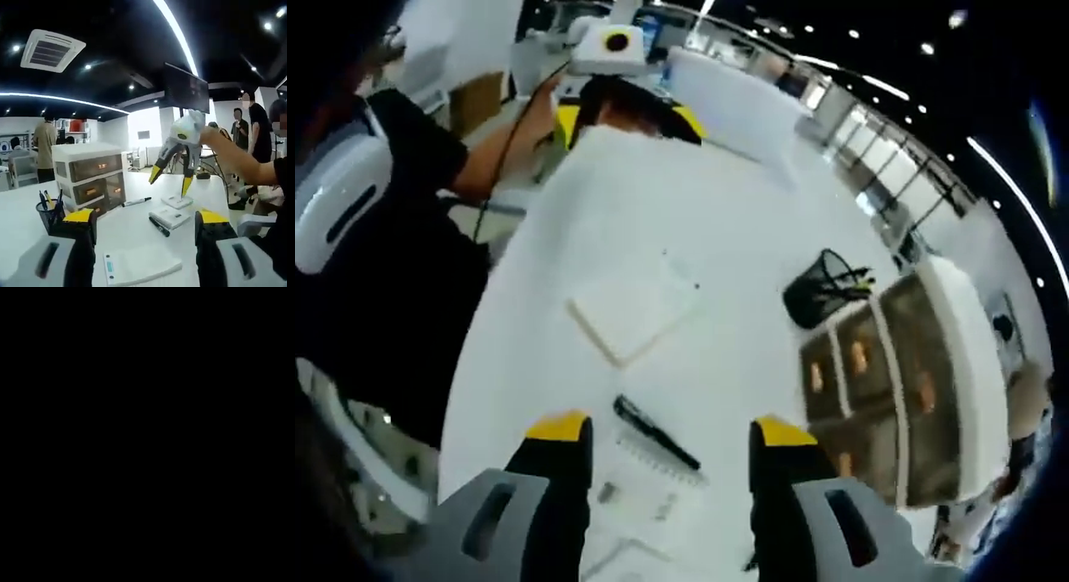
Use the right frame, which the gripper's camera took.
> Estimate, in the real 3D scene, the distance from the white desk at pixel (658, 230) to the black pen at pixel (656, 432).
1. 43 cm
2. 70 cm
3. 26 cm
3.
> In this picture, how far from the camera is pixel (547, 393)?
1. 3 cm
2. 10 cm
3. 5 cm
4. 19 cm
4.
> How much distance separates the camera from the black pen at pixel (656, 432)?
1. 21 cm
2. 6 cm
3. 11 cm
1.
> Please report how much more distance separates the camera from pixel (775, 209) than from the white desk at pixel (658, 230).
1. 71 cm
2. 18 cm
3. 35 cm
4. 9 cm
2.
